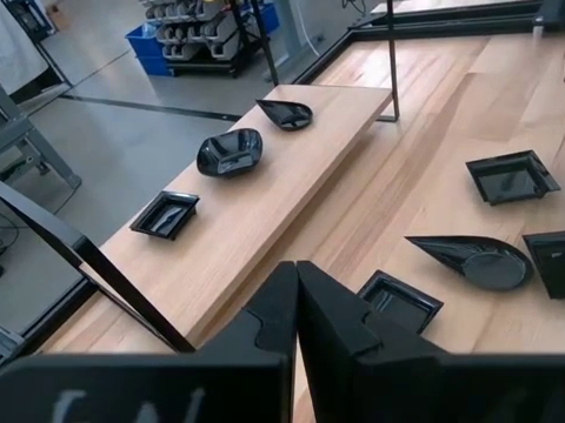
distance camera pixel (377, 21)
Looks like 75.6 centimetres.
Give the depth of pixel (502, 387) relative to the camera.
Close to 3.6 centimetres.
I'd like the distance from the camera to pixel (6, 119).
221.6 centimetres from the camera.
What's the 3D distance pixel (354, 317) to pixel (1, 35)?
It's about 476.4 centimetres.
